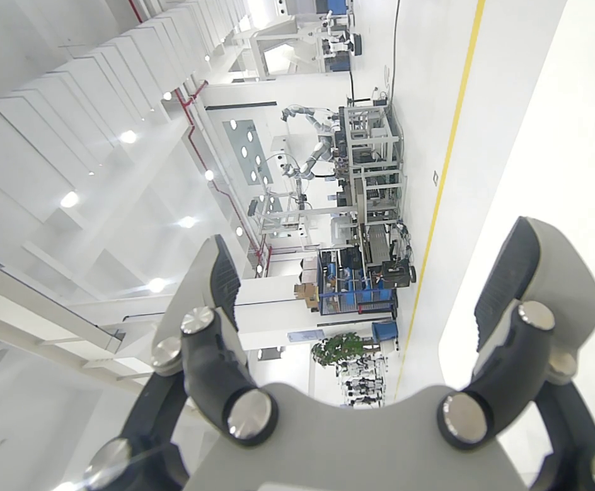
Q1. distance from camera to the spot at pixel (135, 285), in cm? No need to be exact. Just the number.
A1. 604

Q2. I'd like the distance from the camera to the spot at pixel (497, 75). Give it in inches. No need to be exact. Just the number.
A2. 53

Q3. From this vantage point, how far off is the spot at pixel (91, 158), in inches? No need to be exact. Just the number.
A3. 189

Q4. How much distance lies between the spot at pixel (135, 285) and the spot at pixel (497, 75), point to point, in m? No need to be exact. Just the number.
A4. 6.37

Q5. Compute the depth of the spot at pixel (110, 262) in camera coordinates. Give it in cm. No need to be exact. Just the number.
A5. 555

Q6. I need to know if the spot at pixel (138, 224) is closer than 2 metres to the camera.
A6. No

